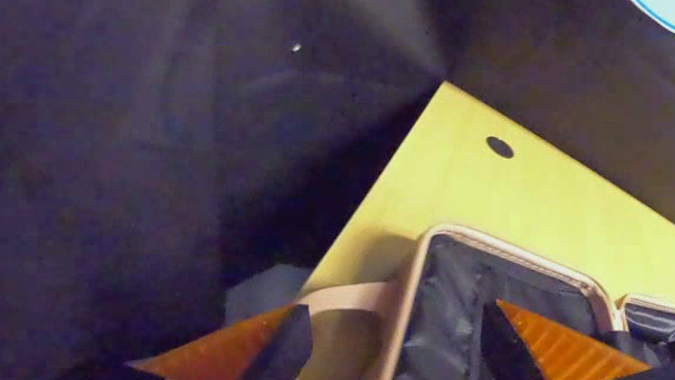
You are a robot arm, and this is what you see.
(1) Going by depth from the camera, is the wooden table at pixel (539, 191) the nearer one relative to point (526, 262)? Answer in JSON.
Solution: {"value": false}
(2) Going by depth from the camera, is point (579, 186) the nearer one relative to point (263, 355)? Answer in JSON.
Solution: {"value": false}
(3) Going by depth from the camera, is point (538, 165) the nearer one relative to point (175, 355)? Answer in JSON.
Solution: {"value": false}
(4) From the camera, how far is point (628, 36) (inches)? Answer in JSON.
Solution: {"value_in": 16.2}
